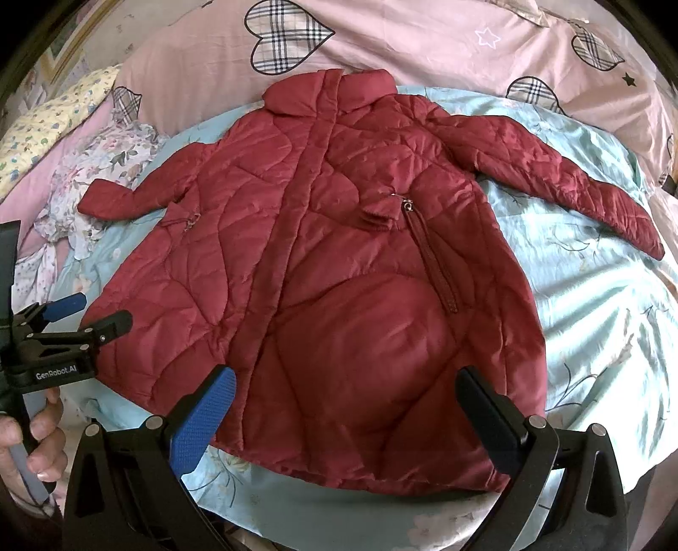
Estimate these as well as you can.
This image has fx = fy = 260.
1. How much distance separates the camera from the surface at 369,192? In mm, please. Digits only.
292
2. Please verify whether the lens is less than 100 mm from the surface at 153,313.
no
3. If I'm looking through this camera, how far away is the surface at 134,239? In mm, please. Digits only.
392
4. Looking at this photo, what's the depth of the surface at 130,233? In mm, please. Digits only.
405
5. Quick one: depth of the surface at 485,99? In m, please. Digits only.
0.383
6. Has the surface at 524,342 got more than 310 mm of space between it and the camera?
no
